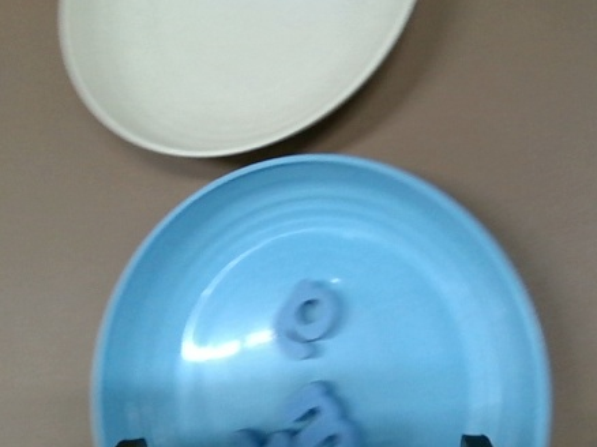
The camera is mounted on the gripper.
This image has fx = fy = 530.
Q1. Can you tell if the spot at pixel (x=342, y=199) is closer to the camera than the spot at pixel (x=147, y=45)?
A1. Yep.

